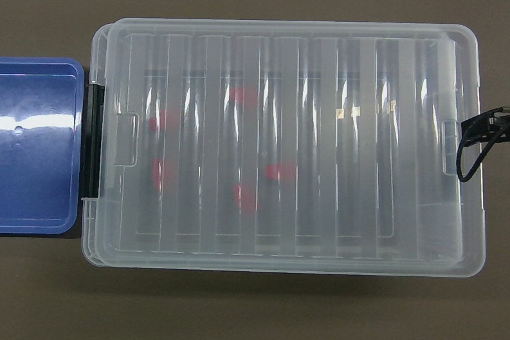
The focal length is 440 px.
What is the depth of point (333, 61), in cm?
69.3
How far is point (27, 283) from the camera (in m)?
0.82
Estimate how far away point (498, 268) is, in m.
0.84
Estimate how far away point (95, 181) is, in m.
0.68
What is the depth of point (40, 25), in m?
0.88
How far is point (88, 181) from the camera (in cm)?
67.8
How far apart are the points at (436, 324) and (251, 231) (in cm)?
43.0
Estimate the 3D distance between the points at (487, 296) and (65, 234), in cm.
80.3
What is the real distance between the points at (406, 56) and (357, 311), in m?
0.47
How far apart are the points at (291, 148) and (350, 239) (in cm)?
16.1
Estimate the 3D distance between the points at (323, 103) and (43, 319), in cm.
63.7
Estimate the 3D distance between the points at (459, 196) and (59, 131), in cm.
71.0
